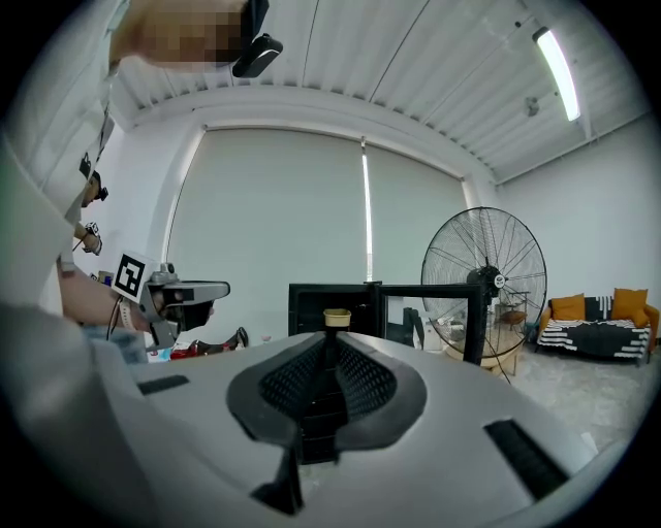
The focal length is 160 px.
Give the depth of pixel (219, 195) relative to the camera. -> approximately 1.115 m
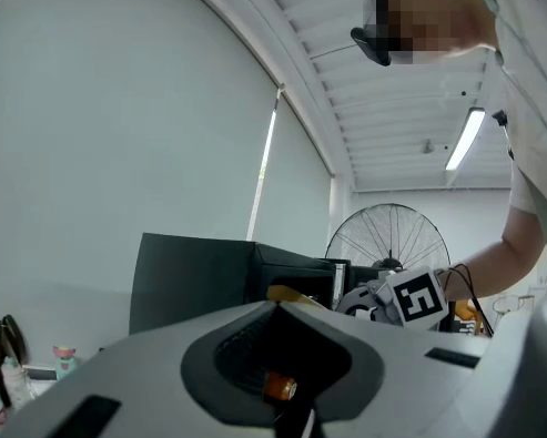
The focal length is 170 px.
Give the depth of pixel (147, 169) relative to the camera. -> approximately 0.540 m
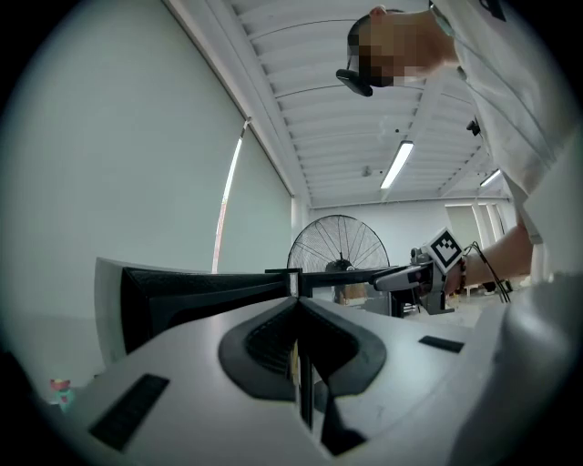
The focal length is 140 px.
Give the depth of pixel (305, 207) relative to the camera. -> approximately 3.230 m
